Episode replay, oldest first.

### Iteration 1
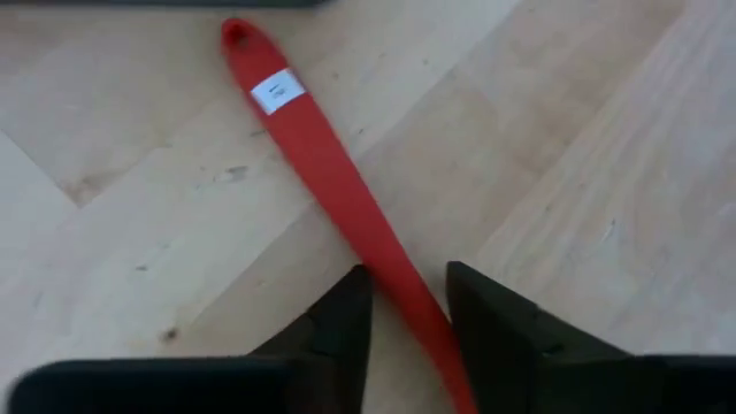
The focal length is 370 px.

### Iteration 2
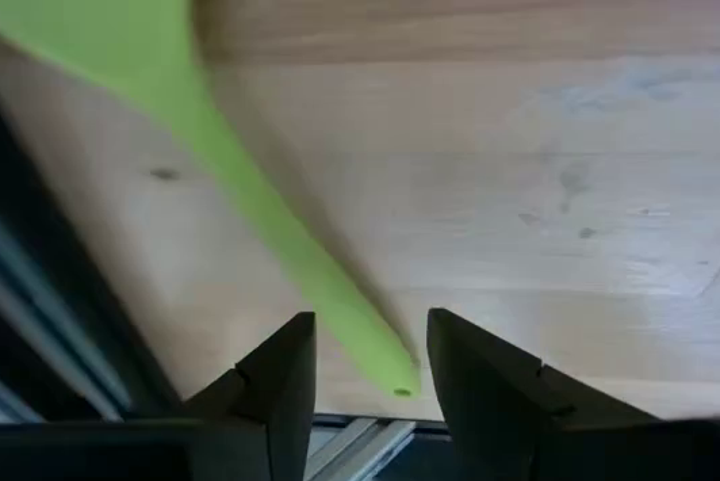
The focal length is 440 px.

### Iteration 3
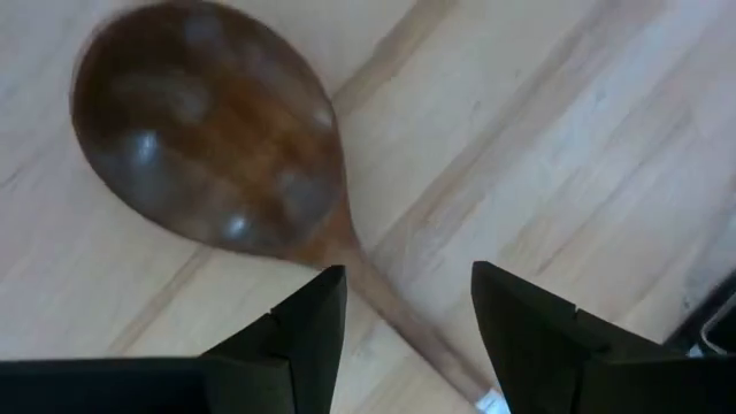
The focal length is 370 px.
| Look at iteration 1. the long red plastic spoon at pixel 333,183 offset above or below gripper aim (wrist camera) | Up by 1 in. |
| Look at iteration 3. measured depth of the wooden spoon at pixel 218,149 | 4 in. |
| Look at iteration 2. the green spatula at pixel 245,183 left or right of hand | Left. |
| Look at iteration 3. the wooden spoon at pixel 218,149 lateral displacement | Left by 2 in. |
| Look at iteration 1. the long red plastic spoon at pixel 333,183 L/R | Left. |
